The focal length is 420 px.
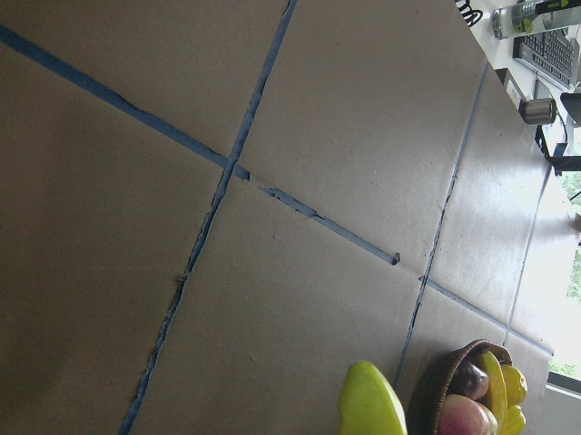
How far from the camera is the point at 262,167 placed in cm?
41.0

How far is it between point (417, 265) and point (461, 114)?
0.837ft

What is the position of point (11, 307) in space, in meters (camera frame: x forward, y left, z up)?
(0.277, 0.184, -0.058)

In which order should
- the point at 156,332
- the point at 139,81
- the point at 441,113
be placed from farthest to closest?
1. the point at 441,113
2. the point at 156,332
3. the point at 139,81

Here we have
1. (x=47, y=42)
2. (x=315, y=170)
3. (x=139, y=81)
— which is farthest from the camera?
(x=315, y=170)

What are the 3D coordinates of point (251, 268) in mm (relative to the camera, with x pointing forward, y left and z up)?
(411, 39, -48)

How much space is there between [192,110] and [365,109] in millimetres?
234

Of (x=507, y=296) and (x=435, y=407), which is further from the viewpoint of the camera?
(x=507, y=296)

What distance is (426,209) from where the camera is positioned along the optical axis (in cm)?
62.5

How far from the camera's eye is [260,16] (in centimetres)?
39.1

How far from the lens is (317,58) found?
44.5 centimetres

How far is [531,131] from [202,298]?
0.828 metres

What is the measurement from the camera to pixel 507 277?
2.866ft

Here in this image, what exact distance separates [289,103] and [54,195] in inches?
9.15

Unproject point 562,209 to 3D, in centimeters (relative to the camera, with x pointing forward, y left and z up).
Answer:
(110.1, -71.0, 2.6)

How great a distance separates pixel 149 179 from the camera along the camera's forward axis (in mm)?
333

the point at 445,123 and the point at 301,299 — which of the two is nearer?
the point at 301,299

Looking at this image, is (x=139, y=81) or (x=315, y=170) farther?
(x=315, y=170)

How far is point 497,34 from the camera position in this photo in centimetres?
96.3

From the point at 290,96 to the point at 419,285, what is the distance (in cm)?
36.3

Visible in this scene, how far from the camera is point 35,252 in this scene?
0.284 m

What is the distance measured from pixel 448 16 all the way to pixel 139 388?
62.7cm

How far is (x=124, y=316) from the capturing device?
0.330 m
